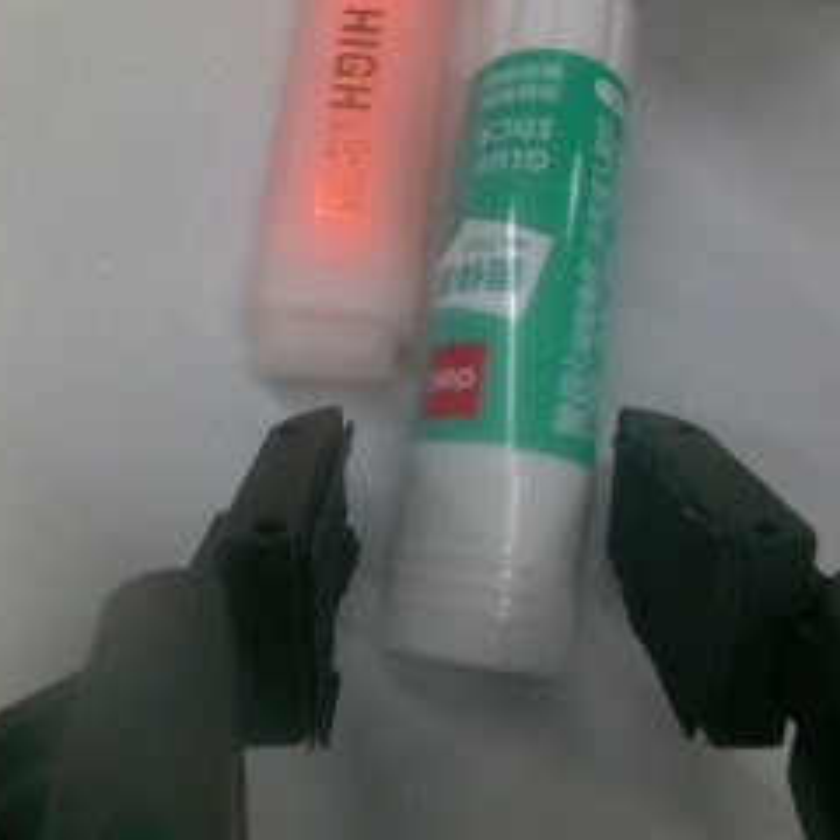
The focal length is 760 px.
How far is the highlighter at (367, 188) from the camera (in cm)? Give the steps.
Actual size ≈ 2.5 cm
Endpoints: (266, 175), (429, 197)
Size in the image = √((429 - 266)² + (197 - 175)²) = 164 px
Distance from the camera = focal length × actual size / size in the image = 760 × 2.5 / 164 = 11.6 cm
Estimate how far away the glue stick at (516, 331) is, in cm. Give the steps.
Actual size ≈ 2.3 cm
Endpoints: (426, 320), (604, 342)
Size in the image = √((604 - 426)² + (342 - 320)²) = 179 px
Distance from the camera = focal length × actual size / size in the image = 760 × 2.3 / 179 = 9.8 cm
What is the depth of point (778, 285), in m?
0.122
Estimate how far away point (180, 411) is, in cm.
12.0
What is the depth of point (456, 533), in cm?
9.2
